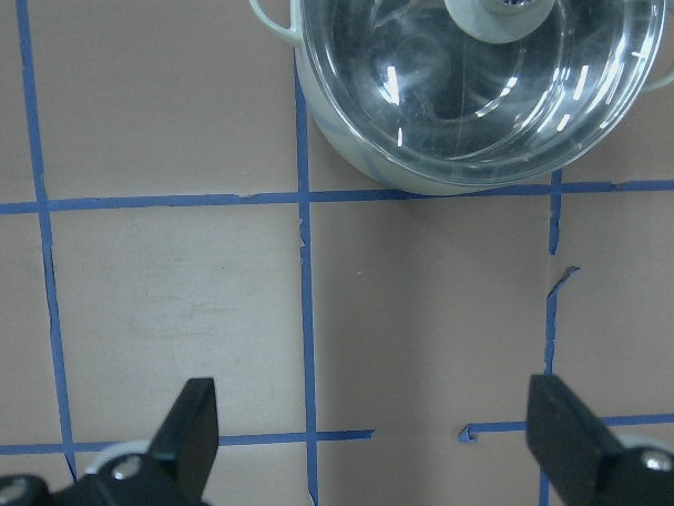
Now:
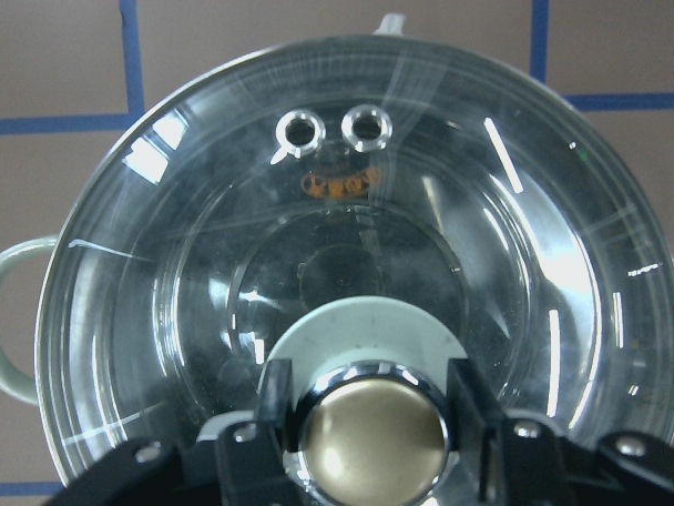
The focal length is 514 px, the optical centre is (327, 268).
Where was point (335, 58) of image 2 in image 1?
out of view
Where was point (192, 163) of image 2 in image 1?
out of view
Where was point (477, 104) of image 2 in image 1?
out of view
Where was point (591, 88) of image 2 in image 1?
out of view
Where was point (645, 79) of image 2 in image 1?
out of view
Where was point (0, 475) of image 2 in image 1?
[197, 190]
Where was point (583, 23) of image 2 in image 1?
out of view
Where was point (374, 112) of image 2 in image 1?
out of view
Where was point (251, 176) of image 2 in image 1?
out of view
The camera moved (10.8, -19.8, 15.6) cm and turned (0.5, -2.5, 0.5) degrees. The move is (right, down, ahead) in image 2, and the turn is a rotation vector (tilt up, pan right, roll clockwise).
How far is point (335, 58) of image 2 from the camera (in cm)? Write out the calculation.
Match in image 1: out of view, so can't triangulate
Depth by eye ≈ 17.8 cm
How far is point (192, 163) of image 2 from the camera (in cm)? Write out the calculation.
Match in image 1: out of view, so can't triangulate
Depth by eye ≈ 18.8 cm
